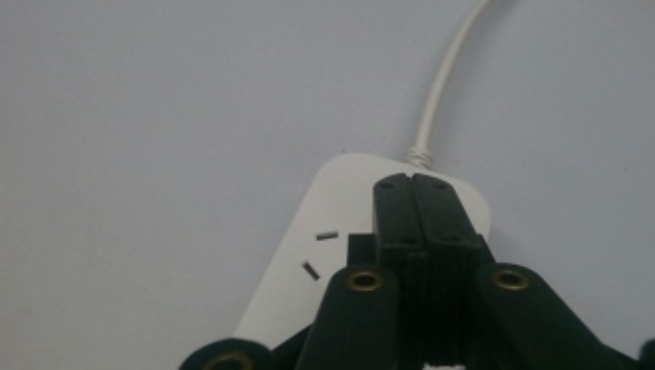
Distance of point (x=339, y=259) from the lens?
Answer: Around 14.4cm.
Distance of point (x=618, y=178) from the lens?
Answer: Around 19.5cm.
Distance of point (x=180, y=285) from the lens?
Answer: Around 17.5cm.
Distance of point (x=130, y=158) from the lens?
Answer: Around 21.2cm.
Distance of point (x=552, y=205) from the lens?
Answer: Around 18.8cm.
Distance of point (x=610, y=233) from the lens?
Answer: Around 18.0cm.
